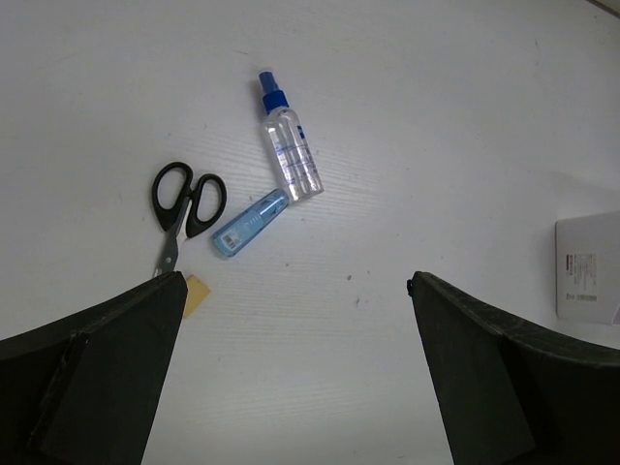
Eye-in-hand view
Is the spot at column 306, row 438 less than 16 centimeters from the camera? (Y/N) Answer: N.
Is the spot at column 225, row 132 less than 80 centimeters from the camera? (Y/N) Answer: Y.
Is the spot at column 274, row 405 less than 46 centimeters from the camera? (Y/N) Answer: Y.
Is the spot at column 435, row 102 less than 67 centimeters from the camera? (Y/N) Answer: Y.
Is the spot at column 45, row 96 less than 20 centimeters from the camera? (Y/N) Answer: N.
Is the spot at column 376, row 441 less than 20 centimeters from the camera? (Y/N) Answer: N.
